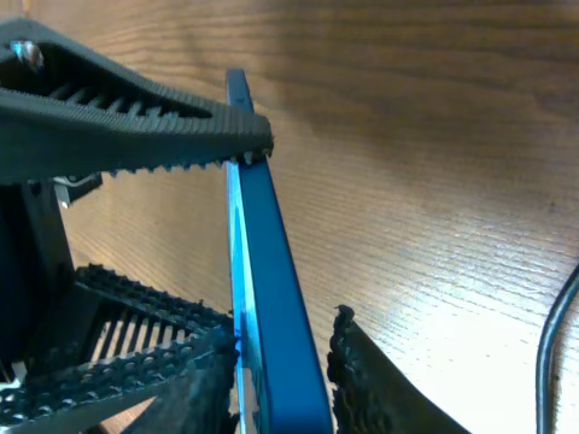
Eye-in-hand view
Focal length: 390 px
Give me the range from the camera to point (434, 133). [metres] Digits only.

0.202

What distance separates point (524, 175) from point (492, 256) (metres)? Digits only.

0.039

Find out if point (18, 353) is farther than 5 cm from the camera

Yep

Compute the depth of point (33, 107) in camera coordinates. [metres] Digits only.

0.067

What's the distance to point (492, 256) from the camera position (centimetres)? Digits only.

18.6

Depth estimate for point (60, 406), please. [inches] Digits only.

4.5

